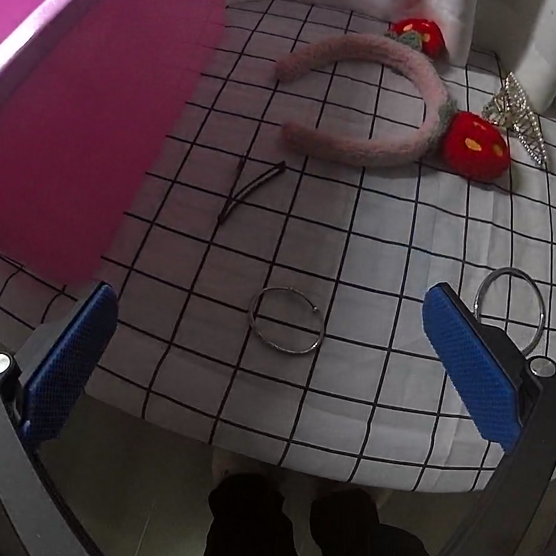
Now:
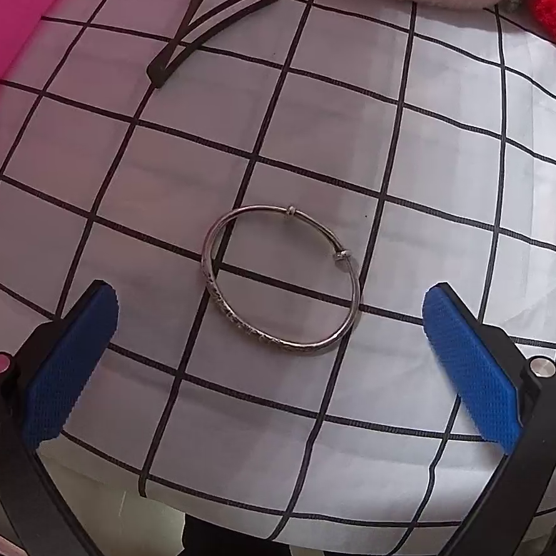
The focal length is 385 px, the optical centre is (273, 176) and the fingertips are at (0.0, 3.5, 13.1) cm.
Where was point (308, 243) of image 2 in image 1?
[299, 304]
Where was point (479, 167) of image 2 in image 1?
[392, 263]
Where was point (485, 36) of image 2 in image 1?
[408, 182]
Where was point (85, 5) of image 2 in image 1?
[170, 167]
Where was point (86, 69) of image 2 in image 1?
[178, 211]
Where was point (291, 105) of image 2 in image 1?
[290, 235]
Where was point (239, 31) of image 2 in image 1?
[263, 192]
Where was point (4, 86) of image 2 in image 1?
[126, 216]
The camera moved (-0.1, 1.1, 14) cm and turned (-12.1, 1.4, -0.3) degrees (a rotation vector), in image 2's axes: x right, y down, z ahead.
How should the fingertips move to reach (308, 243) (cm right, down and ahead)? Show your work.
Same point in image 1: (299, 304)
Lens distortion: too large to triangulate
Depth ≈ 12.5 cm
Right of the camera = (x - centre x) × depth / focal length = (308 - 273) × 12.5 / 385 = 1.1 cm
Down from the camera = (y - centre y) × depth / focal length = (243 - 176) × 12.5 / 385 = 2.2 cm
From the fingertips = (right, down, depth) - fingertips = (1.1, 2.2, 12.5) - (0.0, 3.5, 13.1) = (1.1, -1.3, -0.6) cm
If I closed now, would that point be between the fingertips? maybe
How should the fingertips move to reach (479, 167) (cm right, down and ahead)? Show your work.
Same point in image 1: (392, 263)
Lens distortion: too large to triangulate
Depth ≈ 13.6 cm
Right of the camera ≈ 8.1 cm
Down from the camera ≈ -0.4 cm
From the fingertips = (right, down, depth) - fingertips = (8.1, -0.4, 13.6) - (0.0, 3.5, 13.1) = (8.1, -3.9, 0.5) cm
If I closed now, would that point be between the fingertips? no
